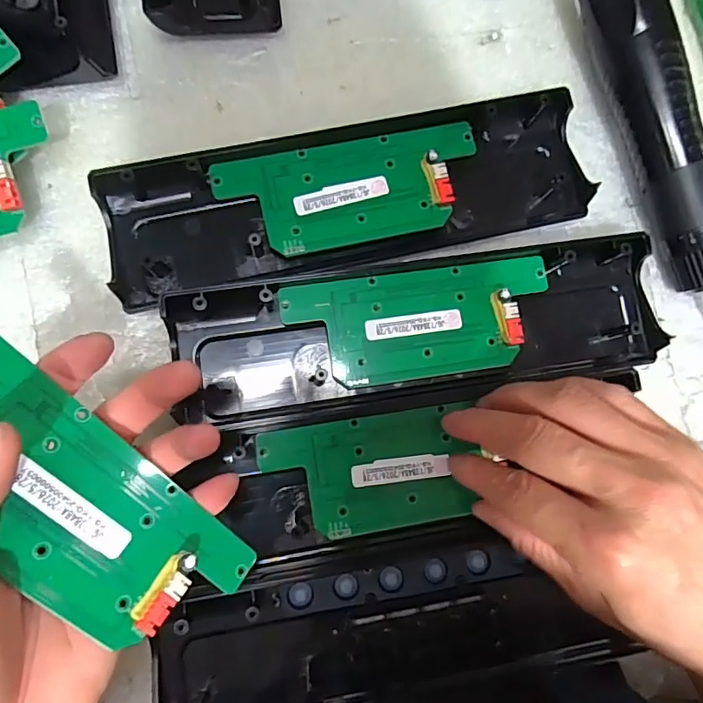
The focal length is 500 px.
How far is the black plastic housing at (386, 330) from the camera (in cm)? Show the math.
Edge pixels: (172, 356), (648, 297)
Real span: about 24.3 cm
Span in pixels = sqrt((648 - 172)^2 + (356 - 297)^2) = 480 px
Distance from the camera = focal length * real span / span in pixels = 500 * 24.3 / 480 = 25.3 cm
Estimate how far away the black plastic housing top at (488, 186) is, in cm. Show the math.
Edge pixels: (107, 243), (571, 151)
Real span: about 24.5 cm
Span in pixels = sqrt((571 - 107)^2 + (243 - 151)^2) = 473 px
Distance from the camera = focal length * real span / span in pixels = 500 * 24.5 / 473 = 25.9 cm
